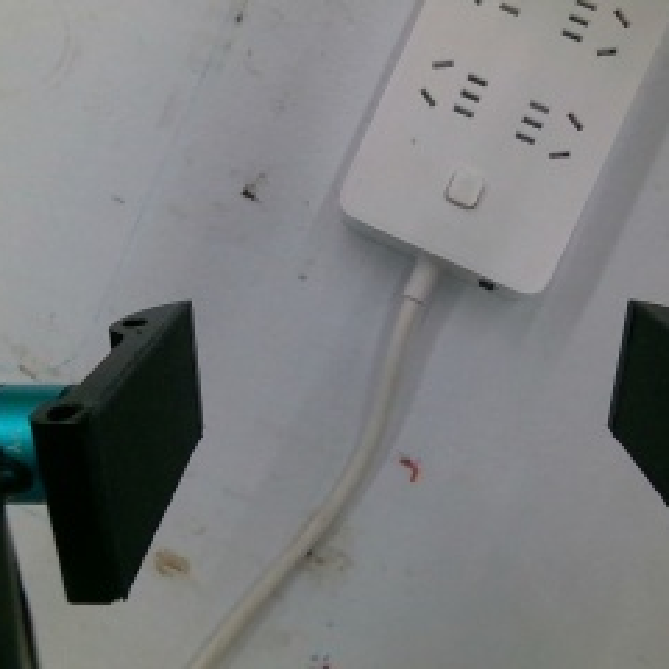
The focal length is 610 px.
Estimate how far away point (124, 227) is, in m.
0.264
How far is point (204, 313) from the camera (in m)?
0.263
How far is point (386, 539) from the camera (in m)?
0.260
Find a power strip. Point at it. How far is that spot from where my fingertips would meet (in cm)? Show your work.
Where the fingertips would meet: pixel (405, 374), depth ≈ 11.4 cm
Power strip: pixel (519, 71), depth ≈ 22.6 cm
Forward = object depth − fingertip depth = 22.6 − 11.4 = 11.2 cm
Right of the fingertips ≈ 5.2 cm
Down from the fingertips ≈ -10.6 cm
Total distance = √(forward² + right² + down²) = √(11.2² + 5.2² + (-10.6)²) = 16.3 cm
